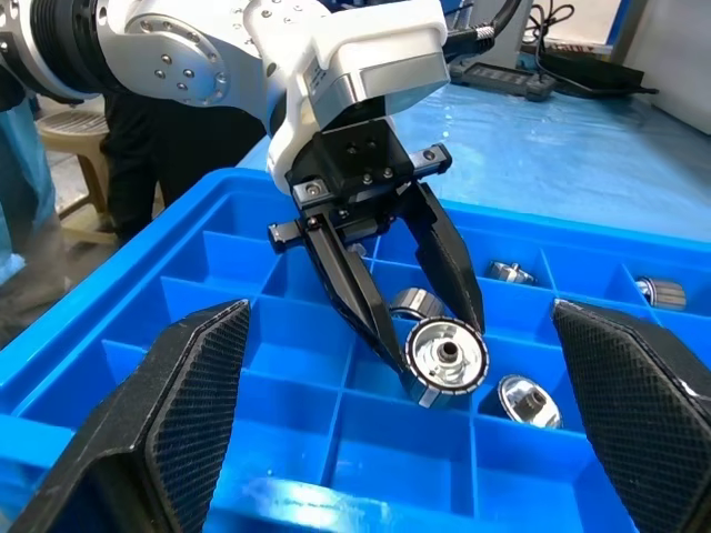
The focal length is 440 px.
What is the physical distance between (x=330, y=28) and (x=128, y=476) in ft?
0.405

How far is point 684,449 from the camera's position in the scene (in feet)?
0.204

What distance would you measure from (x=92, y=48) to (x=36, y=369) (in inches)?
6.56

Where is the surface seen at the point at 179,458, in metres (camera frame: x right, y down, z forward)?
(-0.025, 0.029, 0.065)

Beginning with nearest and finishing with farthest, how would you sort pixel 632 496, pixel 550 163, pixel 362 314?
pixel 632 496 < pixel 362 314 < pixel 550 163

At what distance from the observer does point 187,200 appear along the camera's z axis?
267mm

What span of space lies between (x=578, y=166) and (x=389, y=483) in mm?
510

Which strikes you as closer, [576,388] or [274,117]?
[576,388]

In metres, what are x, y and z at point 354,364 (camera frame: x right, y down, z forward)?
(0.004, 0.049, 0.221)

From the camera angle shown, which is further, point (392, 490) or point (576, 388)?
point (392, 490)

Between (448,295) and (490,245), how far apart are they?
0.345 ft

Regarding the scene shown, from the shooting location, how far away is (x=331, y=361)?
0.226 meters

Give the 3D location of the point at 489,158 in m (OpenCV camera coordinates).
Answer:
(0.176, -0.135, 0.539)

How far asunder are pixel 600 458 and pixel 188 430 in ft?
0.251

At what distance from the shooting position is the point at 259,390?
189 mm

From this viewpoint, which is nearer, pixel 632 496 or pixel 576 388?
pixel 632 496

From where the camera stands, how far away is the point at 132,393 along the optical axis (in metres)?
0.065

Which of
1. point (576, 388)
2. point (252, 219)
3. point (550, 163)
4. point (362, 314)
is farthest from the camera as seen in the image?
point (550, 163)

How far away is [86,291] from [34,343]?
0.109ft

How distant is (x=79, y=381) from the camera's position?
173 millimetres

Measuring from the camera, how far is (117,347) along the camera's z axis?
186mm

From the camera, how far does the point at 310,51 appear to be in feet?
0.455

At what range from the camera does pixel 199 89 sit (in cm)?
23.0
